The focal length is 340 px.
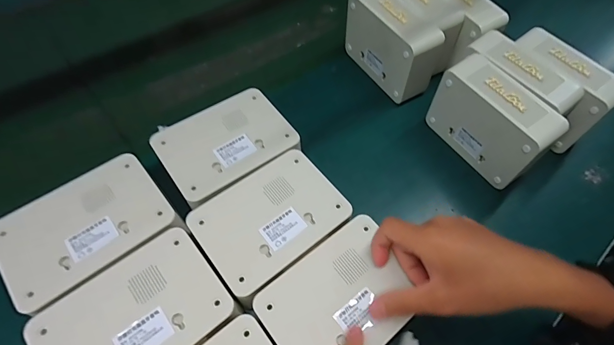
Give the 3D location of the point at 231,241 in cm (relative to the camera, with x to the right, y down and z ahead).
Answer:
(-7.1, 6.6, 33.7)

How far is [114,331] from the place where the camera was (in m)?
0.297

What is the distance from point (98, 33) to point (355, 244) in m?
0.578

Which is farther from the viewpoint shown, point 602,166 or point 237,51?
point 237,51

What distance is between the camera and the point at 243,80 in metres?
0.524

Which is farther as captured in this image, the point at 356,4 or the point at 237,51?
the point at 237,51

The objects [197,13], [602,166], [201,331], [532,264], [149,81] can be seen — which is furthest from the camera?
[197,13]

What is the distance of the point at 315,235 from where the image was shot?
34.1 cm

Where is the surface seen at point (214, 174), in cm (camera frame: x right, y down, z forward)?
(-9.5, 0.2, 37.3)

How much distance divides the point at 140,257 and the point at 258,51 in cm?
36.5

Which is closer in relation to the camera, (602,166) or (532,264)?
(532,264)

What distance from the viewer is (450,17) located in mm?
424

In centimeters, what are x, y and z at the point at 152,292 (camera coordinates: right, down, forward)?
(-13.3, 10.4, 31.4)

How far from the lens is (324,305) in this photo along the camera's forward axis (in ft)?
1.005

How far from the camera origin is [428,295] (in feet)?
0.871

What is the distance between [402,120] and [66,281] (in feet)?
1.363

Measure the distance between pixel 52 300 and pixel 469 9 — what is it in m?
0.555

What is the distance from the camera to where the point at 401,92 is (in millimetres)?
468

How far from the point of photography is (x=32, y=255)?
1.079 feet

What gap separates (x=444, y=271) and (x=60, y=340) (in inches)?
12.21

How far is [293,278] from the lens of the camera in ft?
1.052

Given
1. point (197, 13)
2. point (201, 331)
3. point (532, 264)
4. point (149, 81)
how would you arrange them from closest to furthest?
1. point (532, 264)
2. point (201, 331)
3. point (149, 81)
4. point (197, 13)

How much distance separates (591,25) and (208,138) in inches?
34.24
